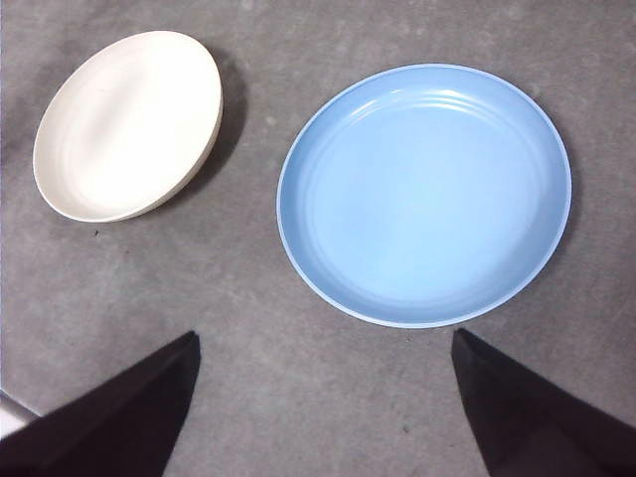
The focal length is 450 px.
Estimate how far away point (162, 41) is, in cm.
43.2
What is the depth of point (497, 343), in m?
0.29
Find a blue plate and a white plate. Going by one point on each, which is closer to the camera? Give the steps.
Blue plate: at (422, 201), depth ≈ 32.7 cm
White plate: at (126, 133), depth ≈ 43.1 cm
Compare the depths: 32.7 < 43.1
Answer: blue plate
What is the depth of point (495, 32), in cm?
36.8
